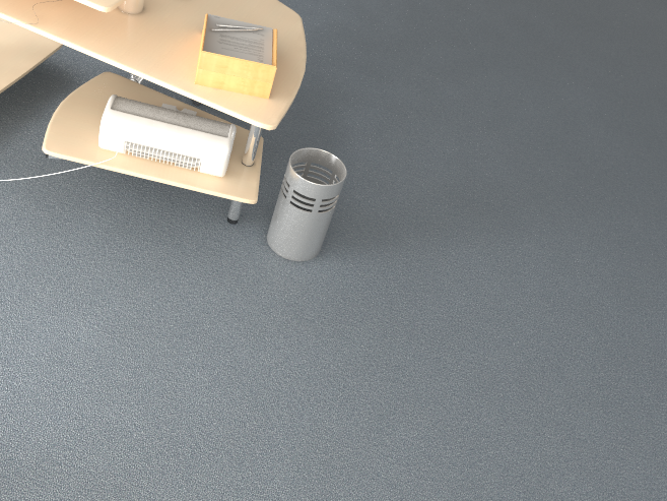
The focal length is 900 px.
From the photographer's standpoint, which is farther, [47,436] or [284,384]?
[284,384]

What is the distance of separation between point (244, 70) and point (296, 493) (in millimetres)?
1230

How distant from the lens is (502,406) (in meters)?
3.06

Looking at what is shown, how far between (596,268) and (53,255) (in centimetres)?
216

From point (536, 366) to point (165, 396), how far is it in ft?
4.37

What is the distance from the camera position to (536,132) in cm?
445

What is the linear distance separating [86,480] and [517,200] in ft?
7.43

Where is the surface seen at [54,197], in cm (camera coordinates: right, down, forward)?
(-99, -19, 322)

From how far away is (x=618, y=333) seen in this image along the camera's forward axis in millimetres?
3495

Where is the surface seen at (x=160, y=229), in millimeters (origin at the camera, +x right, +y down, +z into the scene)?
(-619, -78, 3248)

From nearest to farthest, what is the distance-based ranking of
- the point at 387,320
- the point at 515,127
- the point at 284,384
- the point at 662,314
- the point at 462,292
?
the point at 284,384
the point at 387,320
the point at 462,292
the point at 662,314
the point at 515,127

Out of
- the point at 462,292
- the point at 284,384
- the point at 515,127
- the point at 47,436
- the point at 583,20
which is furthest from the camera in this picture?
the point at 583,20

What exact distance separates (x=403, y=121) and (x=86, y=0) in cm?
196

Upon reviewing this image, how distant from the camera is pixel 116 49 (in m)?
2.69

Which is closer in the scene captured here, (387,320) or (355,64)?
(387,320)

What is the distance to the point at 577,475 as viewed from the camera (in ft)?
9.61

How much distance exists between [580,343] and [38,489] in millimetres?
1980

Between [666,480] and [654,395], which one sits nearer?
[666,480]

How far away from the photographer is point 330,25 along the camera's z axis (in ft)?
15.4

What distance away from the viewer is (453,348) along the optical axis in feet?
10.5

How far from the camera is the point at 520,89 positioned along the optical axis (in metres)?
4.74

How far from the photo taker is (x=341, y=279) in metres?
3.30

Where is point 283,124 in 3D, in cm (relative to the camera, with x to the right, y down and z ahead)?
(-22, -55, 392)
